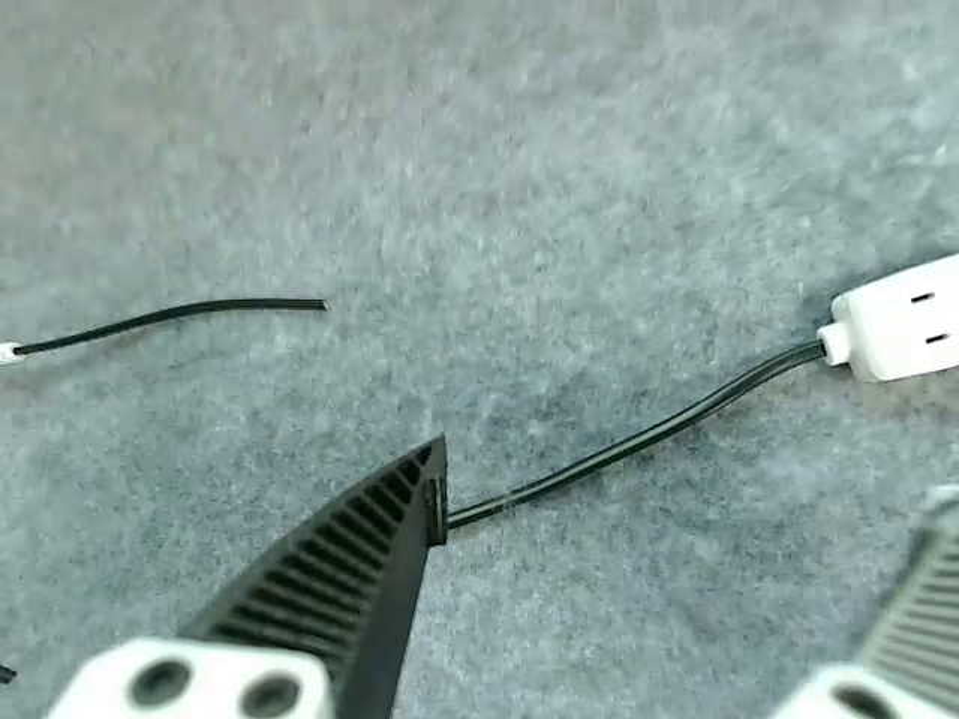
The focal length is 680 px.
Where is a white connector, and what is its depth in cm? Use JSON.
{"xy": [893, 330], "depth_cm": 19.1}
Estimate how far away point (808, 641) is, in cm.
19.6
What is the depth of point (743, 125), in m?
0.234
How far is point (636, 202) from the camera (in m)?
0.237
